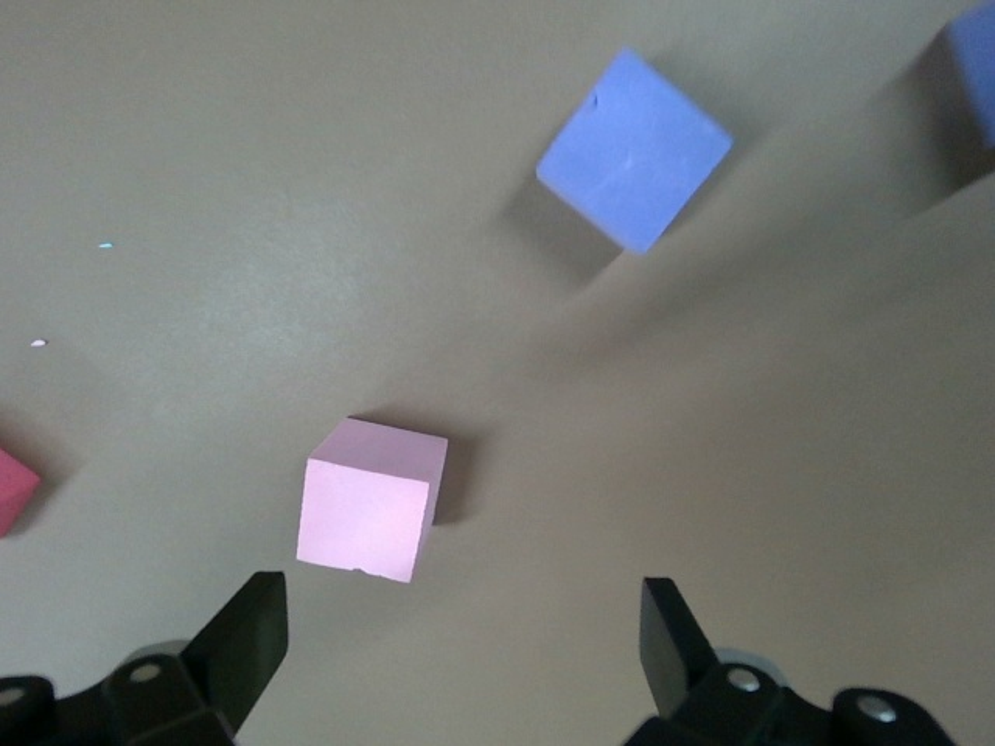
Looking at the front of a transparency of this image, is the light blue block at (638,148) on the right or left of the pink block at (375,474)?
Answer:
right
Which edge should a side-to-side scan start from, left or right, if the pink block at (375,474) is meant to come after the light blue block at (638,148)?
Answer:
right
